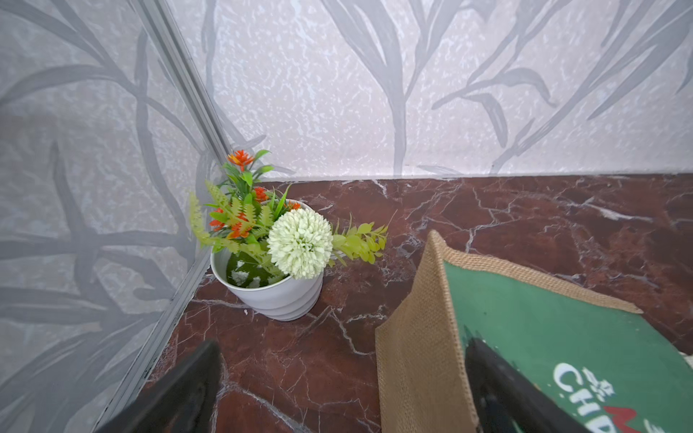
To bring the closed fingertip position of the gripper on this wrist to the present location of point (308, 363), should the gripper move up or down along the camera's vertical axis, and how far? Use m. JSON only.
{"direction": "down", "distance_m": 0.120}

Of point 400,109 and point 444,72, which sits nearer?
point 444,72

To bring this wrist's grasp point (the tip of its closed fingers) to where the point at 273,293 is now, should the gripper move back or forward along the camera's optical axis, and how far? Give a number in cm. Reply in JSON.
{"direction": "forward", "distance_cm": 15.7}

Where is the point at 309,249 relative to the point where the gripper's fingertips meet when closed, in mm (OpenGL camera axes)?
(-32, 21, -129)

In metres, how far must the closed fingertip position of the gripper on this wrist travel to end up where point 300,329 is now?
0.26

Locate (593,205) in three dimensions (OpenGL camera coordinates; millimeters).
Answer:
(430, 15, -418)

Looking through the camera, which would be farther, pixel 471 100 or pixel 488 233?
pixel 471 100

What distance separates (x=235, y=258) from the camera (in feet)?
1.02

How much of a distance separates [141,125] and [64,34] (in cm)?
11.6

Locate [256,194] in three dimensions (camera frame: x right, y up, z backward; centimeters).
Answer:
(-10.3, 2.2, -28.3)

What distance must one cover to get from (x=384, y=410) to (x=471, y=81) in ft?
1.56

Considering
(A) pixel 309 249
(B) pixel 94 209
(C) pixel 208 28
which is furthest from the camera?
(C) pixel 208 28

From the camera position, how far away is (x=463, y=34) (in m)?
0.38

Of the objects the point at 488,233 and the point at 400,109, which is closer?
the point at 488,233

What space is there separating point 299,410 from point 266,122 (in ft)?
1.53

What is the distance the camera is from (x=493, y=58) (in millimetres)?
398

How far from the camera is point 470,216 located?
0.43 m

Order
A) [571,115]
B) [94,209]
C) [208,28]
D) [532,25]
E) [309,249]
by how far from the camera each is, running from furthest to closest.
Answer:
[571,115] > [208,28] > [532,25] > [94,209] > [309,249]

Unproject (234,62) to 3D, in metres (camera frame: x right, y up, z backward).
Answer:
(-0.200, 0.258, -0.437)

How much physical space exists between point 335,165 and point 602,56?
1.572 ft

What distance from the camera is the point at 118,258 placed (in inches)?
13.76

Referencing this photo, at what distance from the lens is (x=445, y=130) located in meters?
0.48

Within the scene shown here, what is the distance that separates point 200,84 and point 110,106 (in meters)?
0.16

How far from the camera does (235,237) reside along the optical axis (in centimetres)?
24.3

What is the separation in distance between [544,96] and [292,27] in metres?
0.45

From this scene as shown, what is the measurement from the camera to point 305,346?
312 millimetres

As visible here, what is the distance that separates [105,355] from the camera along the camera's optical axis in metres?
0.33
